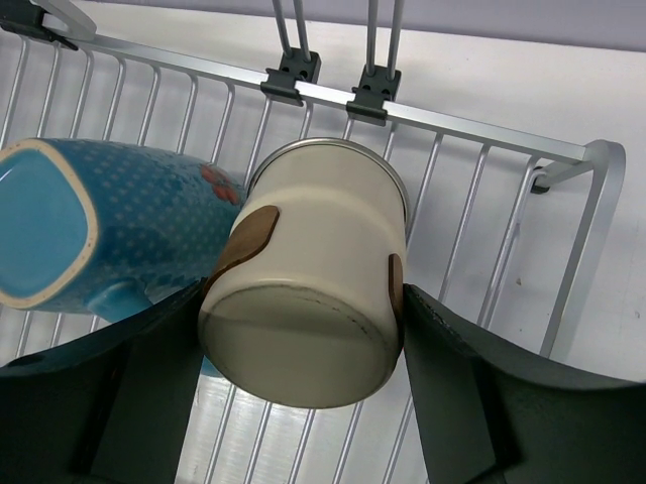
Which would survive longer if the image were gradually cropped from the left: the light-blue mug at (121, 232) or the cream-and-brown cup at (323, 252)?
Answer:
The cream-and-brown cup
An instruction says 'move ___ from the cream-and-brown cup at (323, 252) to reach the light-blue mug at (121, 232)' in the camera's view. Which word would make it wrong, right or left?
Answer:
Right
